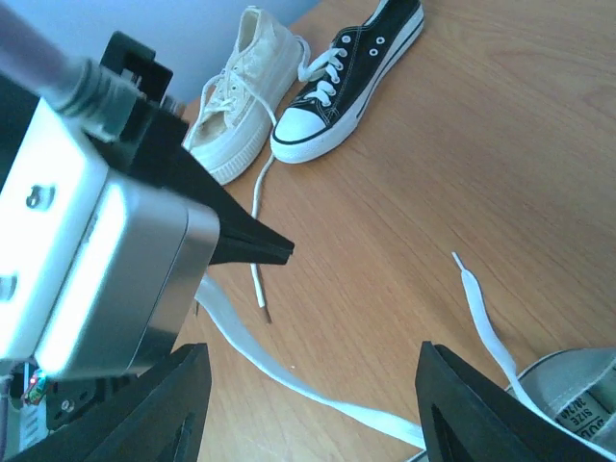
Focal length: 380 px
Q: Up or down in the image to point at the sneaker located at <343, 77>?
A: up
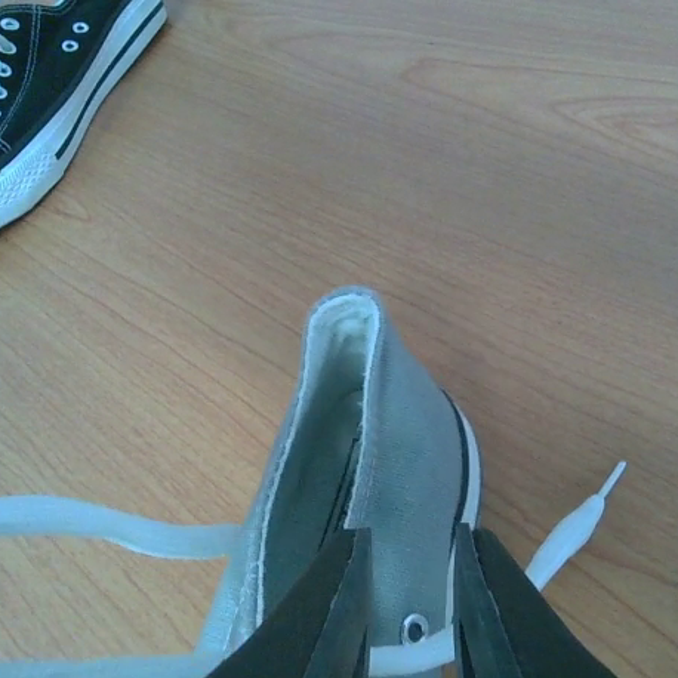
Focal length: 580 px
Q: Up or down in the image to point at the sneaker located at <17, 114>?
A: up
